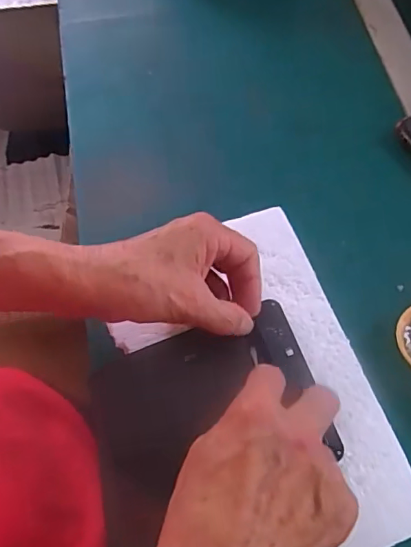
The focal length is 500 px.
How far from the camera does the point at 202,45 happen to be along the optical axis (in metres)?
0.51

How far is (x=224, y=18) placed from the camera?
0.53 metres

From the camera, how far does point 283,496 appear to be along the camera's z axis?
203 mm

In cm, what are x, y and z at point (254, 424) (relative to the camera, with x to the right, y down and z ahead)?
(2.2, 6.7, 21.5)

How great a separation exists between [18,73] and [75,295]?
2.421ft

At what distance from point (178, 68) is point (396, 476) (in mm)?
409

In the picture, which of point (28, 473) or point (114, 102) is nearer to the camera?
point (28, 473)

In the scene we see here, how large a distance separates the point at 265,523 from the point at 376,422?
13.8 centimetres

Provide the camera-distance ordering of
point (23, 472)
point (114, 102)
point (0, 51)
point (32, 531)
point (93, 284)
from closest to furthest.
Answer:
point (93, 284) → point (32, 531) → point (23, 472) → point (114, 102) → point (0, 51)

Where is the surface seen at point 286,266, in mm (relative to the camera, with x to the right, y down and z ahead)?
(61, -4, 368)

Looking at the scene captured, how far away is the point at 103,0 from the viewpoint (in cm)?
54.3

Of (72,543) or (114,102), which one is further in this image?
(114,102)

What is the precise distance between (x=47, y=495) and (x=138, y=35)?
1.403 feet

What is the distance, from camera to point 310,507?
0.21 metres

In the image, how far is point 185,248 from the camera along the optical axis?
0.29 meters

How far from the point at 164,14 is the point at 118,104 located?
0.12 meters

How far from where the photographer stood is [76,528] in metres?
0.35

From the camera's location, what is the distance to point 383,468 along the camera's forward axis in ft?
0.96

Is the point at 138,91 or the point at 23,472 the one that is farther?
the point at 138,91

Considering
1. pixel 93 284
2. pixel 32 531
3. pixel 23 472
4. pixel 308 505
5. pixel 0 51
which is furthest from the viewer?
pixel 0 51

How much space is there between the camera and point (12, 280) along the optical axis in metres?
0.28

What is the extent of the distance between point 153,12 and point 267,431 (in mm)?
465

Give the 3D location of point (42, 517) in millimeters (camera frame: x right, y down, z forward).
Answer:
(-108, 164, 333)
